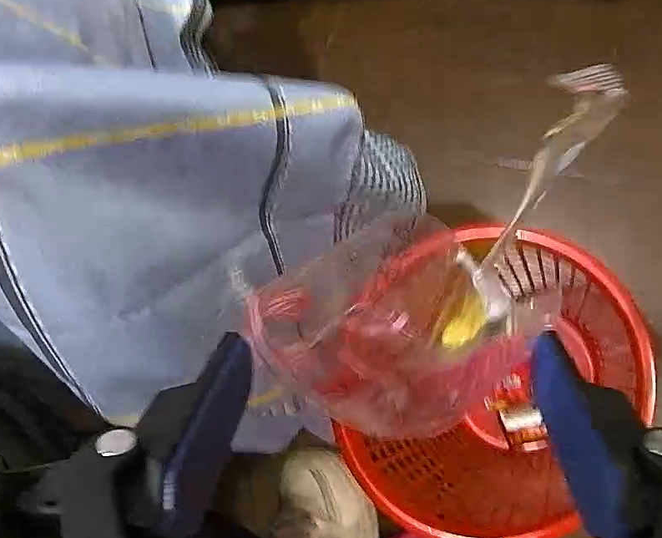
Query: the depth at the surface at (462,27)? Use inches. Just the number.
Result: 21.1
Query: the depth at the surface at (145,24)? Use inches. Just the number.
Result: 15.0
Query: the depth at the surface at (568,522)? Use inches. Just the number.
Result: 10.0
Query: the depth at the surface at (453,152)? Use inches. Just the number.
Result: 20.5
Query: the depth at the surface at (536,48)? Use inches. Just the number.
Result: 19.2
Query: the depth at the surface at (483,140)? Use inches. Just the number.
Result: 19.9
